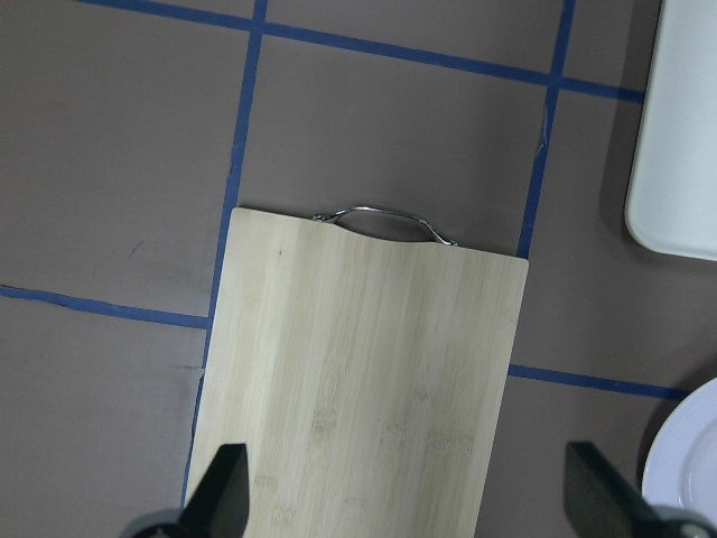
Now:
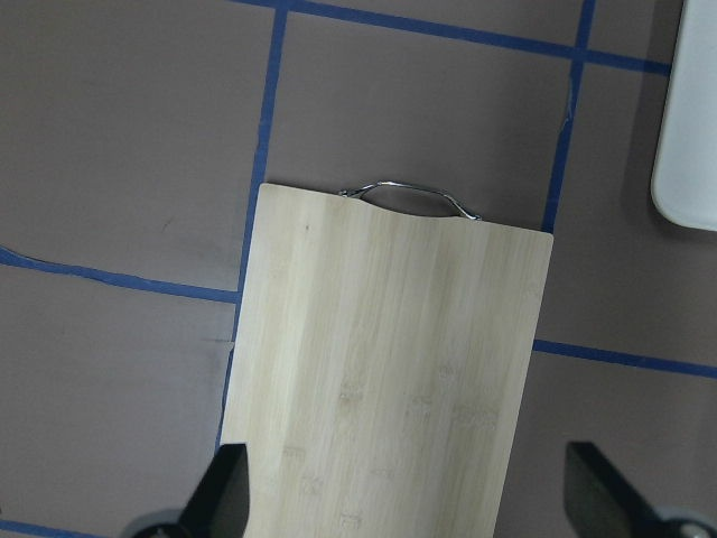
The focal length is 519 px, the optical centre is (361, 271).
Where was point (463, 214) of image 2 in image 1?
[438, 239]
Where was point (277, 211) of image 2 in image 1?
[249, 236]
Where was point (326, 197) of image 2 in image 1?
[300, 222]
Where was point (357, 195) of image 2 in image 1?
[332, 220]
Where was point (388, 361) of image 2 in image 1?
[362, 388]
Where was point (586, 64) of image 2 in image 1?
[561, 91]
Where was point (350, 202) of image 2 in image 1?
[324, 227]
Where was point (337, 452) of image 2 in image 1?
[310, 481]
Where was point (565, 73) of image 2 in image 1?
[540, 100]
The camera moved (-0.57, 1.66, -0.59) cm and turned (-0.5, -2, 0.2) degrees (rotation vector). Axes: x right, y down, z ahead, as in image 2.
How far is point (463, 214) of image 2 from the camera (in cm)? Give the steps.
Match in image 1: (438, 239)
Lens distortion: small
Without the rotation = (438, 239) rotated by (0.5, 2, -0.2) degrees = (457, 234)
Parallax in y = 234 - 214 = 20 px
Pixels from centre = 234 - 271 = -37 px
Depth = (focal length * move down - pixels from centre * move ahead) / parallax = (519 * 1.66 - (-37) * (-0.59)) / 20 = (861.54 - 21.83) / 20 = 839.71 / 20 = 42.0 cm
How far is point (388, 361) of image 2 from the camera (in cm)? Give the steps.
Match in image 1: (362, 388)
Lens distortion: small
Without the rotation = (362, 388) rotated by (0.5, 2, -0.2) degrees = (381, 383)
Parallax in y = 383 - 361 = 22 px
Pixels from centre = 383 - 271 = 112 px
Depth = (focal length * move down - pixels from centre * move ahead) / parallax = (519 * 1.66 - 112 * (-0.59)) / 22 = (861.54 - (-66.08)) / 22 = 927.62 / 22 = 42.2 cm
